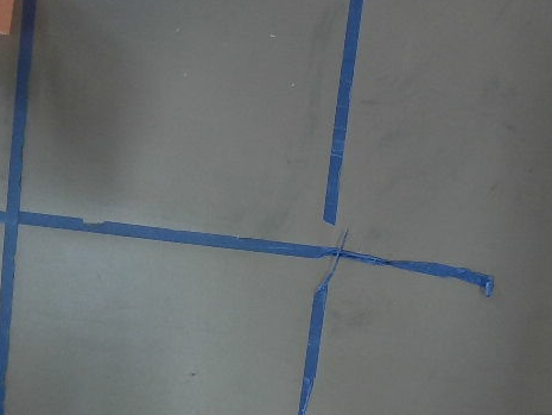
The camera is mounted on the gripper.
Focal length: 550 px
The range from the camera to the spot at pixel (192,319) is 440 millimetres.
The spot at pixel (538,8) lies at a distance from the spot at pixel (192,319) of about 359 millimetres.
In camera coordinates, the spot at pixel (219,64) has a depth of 428 millimetres.
